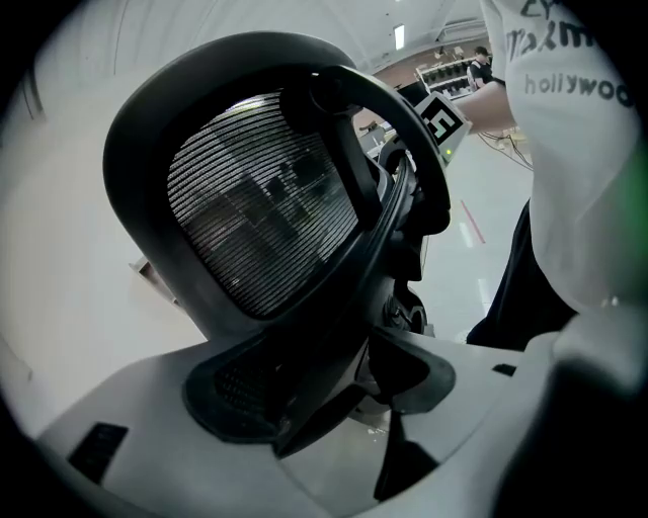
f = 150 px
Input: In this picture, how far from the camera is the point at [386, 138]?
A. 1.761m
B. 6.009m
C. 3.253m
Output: A.
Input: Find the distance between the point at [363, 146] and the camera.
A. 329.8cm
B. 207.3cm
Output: B.
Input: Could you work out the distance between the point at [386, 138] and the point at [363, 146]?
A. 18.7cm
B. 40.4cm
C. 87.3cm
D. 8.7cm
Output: B.
